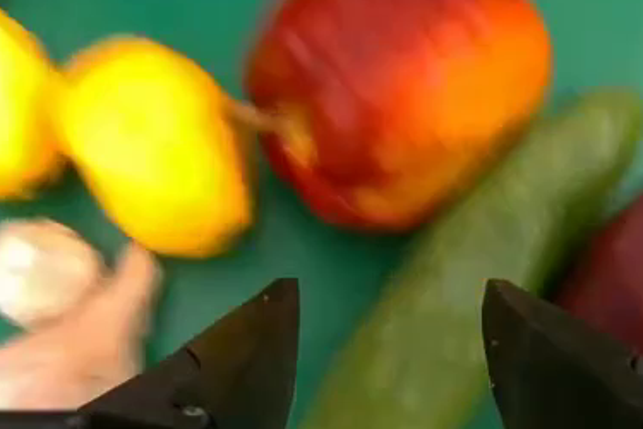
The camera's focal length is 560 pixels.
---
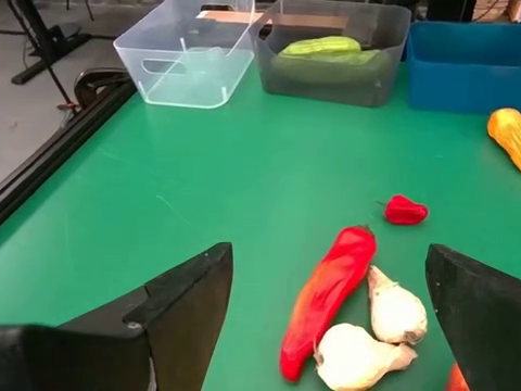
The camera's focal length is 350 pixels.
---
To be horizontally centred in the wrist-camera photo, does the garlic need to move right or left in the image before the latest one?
right
